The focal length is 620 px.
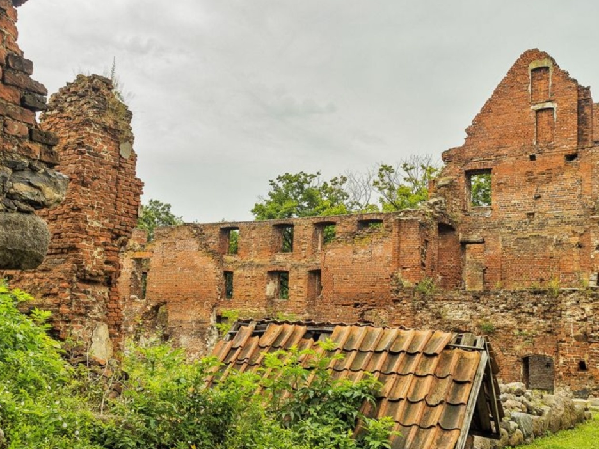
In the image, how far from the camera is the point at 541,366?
1051 inches

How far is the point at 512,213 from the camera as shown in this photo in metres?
24.5

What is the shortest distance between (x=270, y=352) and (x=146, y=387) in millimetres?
2000

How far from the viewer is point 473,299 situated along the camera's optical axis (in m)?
19.8

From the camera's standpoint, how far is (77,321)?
912cm

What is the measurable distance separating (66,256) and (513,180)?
19.8 meters

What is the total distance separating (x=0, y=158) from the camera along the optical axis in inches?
140

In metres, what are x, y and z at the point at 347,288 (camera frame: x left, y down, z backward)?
(-1.98, 2.64, -25.11)

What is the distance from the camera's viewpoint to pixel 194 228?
2921 centimetres

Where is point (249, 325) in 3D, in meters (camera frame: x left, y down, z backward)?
(0.66, 1.34, -8.12)

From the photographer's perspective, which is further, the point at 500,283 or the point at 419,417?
the point at 500,283

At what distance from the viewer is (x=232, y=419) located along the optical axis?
5402mm

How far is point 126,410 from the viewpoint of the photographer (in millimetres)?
5404

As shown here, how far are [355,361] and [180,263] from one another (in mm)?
23069

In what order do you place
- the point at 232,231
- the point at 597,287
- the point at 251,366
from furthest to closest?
the point at 232,231
the point at 597,287
the point at 251,366

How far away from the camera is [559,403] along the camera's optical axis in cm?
1422

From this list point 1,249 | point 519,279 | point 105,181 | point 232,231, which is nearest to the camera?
point 1,249

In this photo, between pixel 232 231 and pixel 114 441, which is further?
pixel 232 231

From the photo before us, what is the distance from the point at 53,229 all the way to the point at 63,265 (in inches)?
25.4

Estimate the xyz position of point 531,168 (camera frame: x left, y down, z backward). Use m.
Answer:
(-9.23, -2.22, -24.43)

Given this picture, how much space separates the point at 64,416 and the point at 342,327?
3.53 meters

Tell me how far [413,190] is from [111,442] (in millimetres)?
34306

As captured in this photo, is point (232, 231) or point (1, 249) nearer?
point (1, 249)
